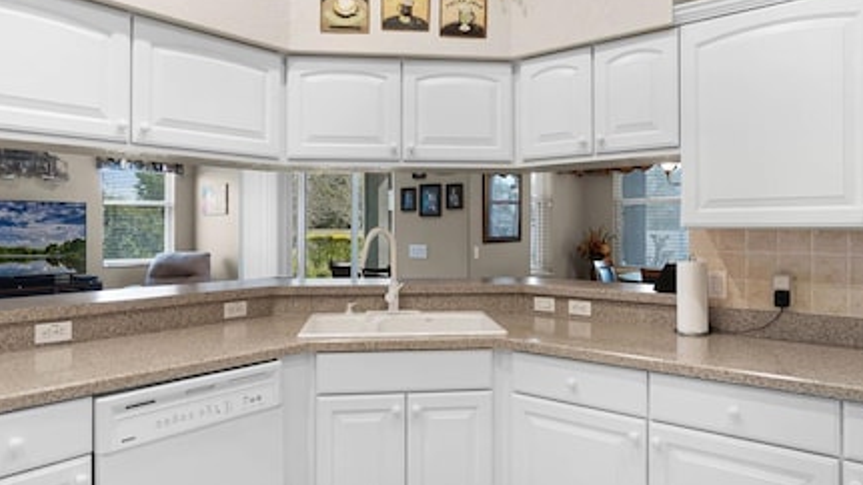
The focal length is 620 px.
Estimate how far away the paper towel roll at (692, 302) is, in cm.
236.9
